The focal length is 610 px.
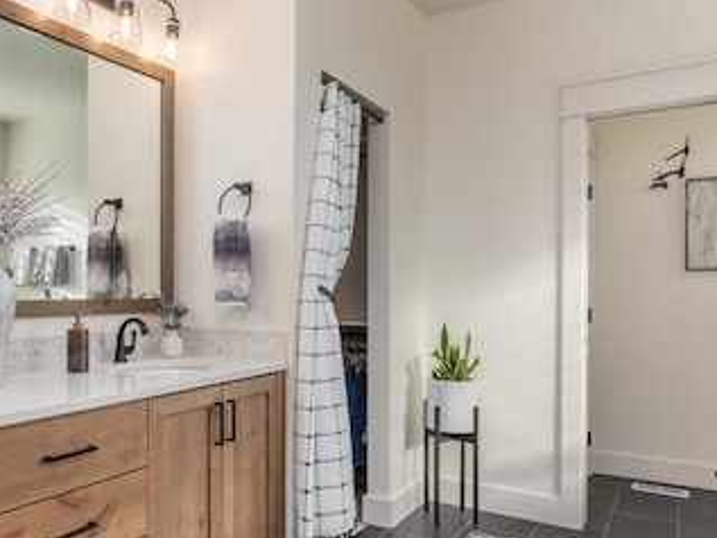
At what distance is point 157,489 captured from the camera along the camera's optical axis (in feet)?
5.41

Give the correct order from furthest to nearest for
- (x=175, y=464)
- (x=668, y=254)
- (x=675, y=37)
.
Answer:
(x=668, y=254) > (x=675, y=37) > (x=175, y=464)

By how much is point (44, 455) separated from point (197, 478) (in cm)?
60

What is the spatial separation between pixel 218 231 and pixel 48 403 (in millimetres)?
1094

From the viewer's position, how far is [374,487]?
10.1 feet

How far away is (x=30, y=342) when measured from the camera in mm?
1934

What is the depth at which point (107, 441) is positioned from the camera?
1.49 metres

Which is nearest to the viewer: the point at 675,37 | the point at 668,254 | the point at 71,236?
the point at 71,236

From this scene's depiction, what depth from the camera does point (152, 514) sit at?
1.63 metres

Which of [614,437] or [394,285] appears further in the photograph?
[614,437]

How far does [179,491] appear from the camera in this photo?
1.74m

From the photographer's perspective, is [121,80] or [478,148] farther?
[478,148]

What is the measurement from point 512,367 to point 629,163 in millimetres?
1664

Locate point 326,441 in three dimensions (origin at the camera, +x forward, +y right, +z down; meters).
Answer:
(2.31, -0.13, 0.67)

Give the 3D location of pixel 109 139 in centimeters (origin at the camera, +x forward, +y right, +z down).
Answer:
(225, -95, -49)

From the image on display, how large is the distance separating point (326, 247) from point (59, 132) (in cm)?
106

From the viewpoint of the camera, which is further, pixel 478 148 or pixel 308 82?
pixel 478 148

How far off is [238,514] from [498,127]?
2433 mm

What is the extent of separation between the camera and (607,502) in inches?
137

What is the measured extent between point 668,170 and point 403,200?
5.88ft

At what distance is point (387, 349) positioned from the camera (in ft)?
10.2

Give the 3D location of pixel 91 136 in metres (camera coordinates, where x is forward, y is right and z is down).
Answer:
(2.18, -0.99, -0.48)

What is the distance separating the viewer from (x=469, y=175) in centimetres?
351
